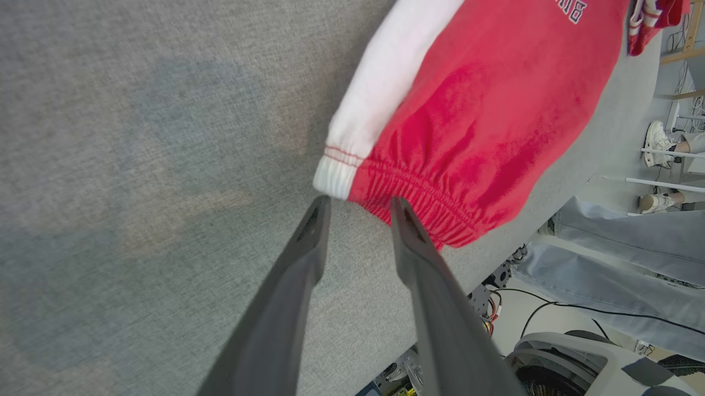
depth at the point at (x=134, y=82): 9.2 centimeters
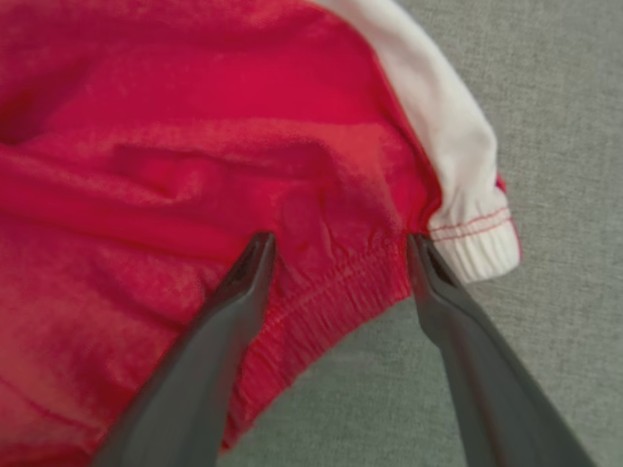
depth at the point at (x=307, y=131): 9.8 centimeters
